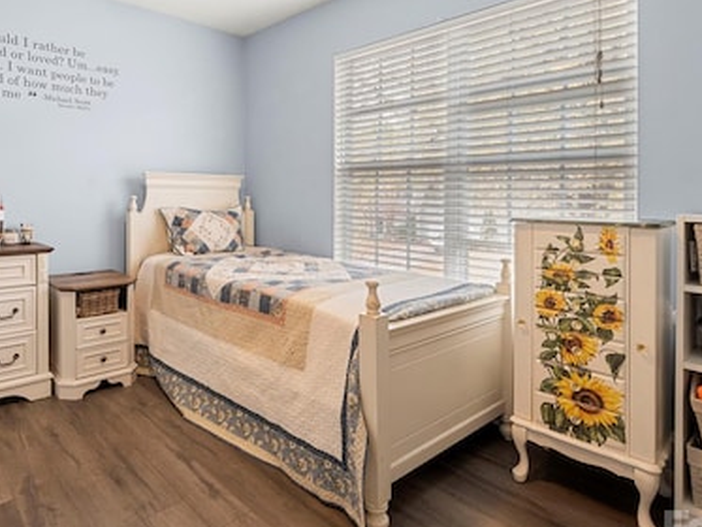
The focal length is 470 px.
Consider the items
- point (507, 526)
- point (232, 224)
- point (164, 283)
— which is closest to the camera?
point (507, 526)

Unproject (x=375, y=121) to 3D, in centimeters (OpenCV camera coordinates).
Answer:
(13, -93, 311)

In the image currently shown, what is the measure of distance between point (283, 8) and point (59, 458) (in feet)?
10.3

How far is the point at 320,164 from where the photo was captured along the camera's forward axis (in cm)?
341

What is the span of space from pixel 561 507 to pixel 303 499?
96 centimetres

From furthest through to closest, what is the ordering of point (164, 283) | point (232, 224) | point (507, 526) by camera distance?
point (232, 224), point (164, 283), point (507, 526)

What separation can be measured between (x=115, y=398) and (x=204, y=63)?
102 inches

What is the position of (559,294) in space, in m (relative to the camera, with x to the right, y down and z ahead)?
(0.77, 0.11, 2.05)

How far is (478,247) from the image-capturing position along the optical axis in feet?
8.93

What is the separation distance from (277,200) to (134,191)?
111 cm

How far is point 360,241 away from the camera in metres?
3.27

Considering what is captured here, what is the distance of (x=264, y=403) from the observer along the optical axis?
6.72 ft

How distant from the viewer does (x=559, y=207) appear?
2.47m

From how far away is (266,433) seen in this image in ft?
6.82

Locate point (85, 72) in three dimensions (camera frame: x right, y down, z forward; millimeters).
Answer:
(-1791, -1288, 2811)

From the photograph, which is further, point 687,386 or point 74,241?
point 74,241

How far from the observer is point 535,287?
2.11 m

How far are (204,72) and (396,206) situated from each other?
193 cm

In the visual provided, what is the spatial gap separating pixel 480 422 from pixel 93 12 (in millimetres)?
3352

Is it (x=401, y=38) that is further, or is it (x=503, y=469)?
(x=401, y=38)

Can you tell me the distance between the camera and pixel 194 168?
3.58m

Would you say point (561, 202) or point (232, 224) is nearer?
point (561, 202)

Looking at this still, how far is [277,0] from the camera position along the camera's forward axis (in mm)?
3151
